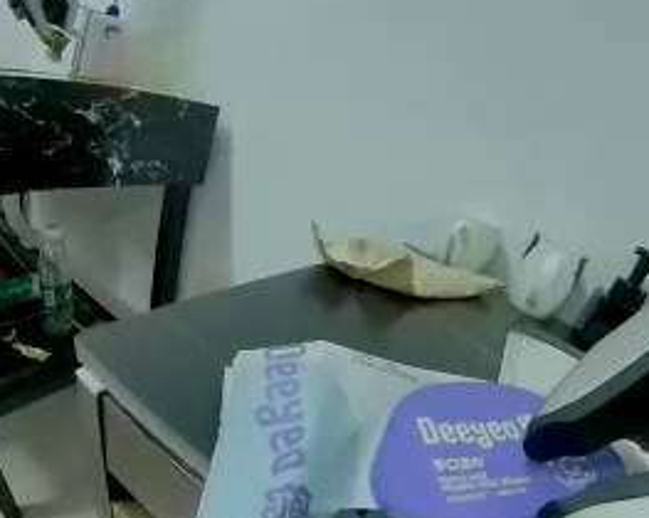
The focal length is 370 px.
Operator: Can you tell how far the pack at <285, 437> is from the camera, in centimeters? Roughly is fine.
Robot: The camera is 10 centimeters from the pack at <285, 437>.
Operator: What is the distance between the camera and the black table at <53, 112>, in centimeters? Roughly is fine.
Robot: Maybe 43 centimeters.
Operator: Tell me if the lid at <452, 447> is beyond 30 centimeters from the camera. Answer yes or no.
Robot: No
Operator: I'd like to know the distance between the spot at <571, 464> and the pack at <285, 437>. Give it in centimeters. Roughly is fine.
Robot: About 11 centimeters apart.
